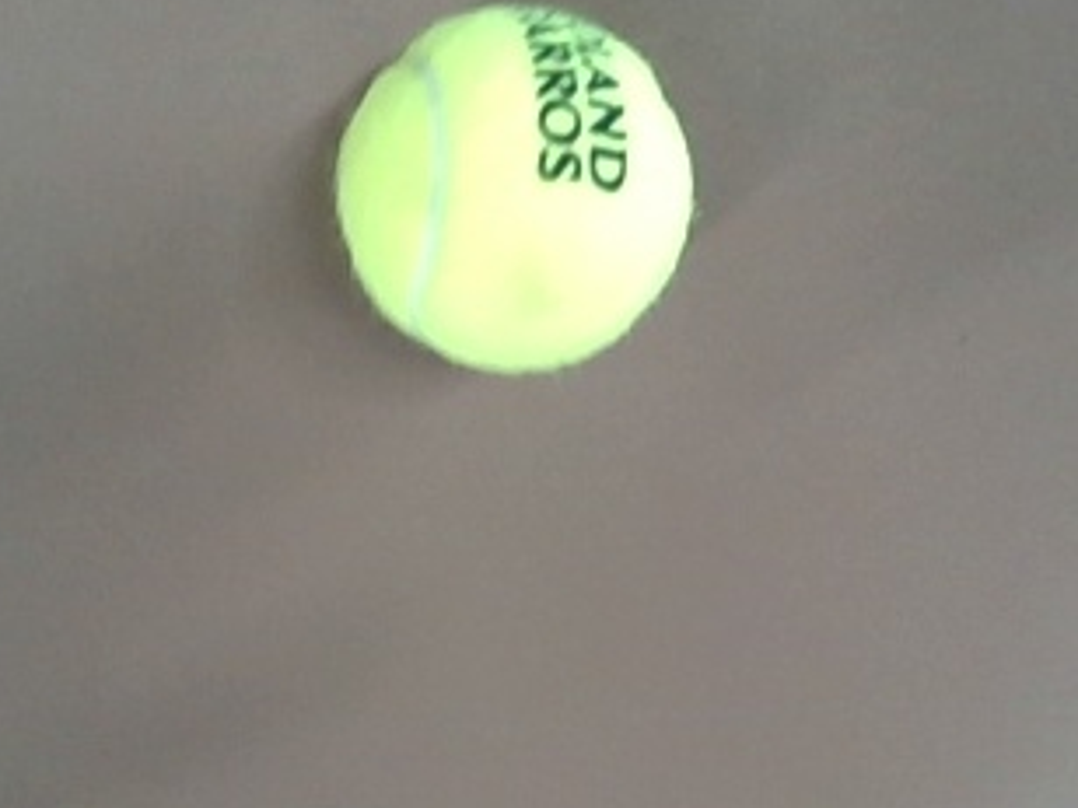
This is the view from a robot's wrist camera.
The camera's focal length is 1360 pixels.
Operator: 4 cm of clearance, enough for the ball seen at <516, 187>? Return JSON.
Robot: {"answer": false}
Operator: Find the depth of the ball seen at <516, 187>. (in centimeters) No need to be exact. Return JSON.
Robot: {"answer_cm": 25}
